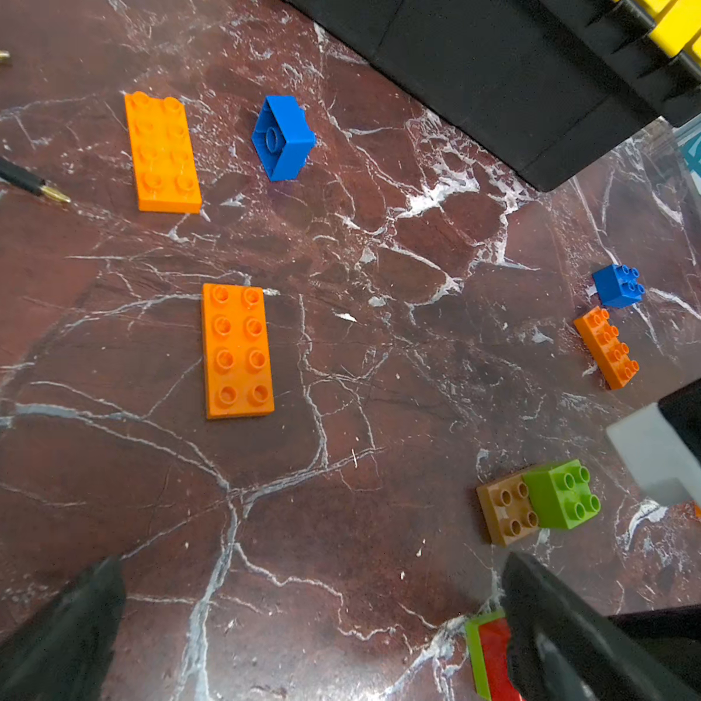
To list the blue square brick located at (284, 139) ahead of the lime green brick located at (564, 502) when naming things across the image from one edge to the other, which edge, left or right, do you begin at? Answer: Left.
Taking x as the pixel column, increasing rightward, which object would argmin over x return: the orange oblong brick located at (599, 332) or the blue square brick located at (284, 139)? Answer: The blue square brick.
If a loop walks image rows from top to bottom, which of the blue square brick located at (284, 139) or the lime green brick located at (564, 502) does it hit last? Answer: The lime green brick.
Is the lime green brick located at (564, 502) neither left of the centre nor in the exact middle of the photo? Answer: Yes.
With respect to the orange oblong brick located at (599, 332), does a rightward slide of the gripper in the camera image move it toward it or away from it? Answer: Toward it.
